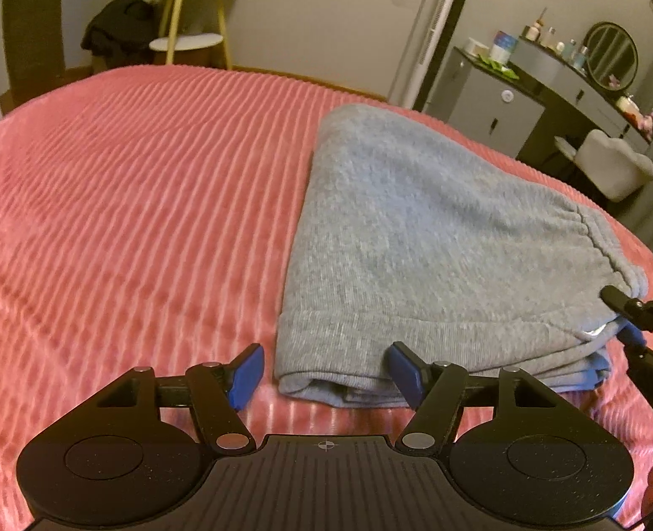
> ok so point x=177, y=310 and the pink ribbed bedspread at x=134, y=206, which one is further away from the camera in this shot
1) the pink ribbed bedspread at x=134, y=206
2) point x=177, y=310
1
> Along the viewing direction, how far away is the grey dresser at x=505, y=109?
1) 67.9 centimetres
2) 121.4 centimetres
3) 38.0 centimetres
2
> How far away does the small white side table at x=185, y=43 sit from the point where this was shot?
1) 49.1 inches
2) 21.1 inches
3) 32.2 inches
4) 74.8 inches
1
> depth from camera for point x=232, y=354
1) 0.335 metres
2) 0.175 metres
2
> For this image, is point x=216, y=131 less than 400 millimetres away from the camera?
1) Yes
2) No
1
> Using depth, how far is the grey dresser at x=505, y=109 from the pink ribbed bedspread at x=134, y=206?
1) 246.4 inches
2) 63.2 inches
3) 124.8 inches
2
